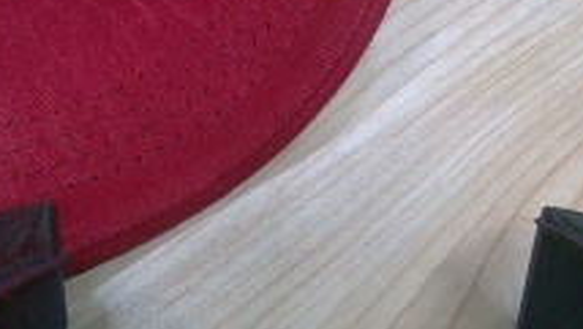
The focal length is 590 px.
I'd like the distance from the camera to point x=99, y=308.
A) 5cm
B) 10cm
Answer: B
From this vantage point, how far off is point x=437, y=118?
A) 13cm
B) 3cm
C) 6cm
D) 26cm
Answer: A
Is point x=322, y=118 nearer than 6cm to the camera or not?
A) Yes
B) No
Answer: B
Along the viewing direction, how far away is point x=85, y=161?
A) 11cm
B) 28cm
C) 7cm
D) 17cm
Answer: A
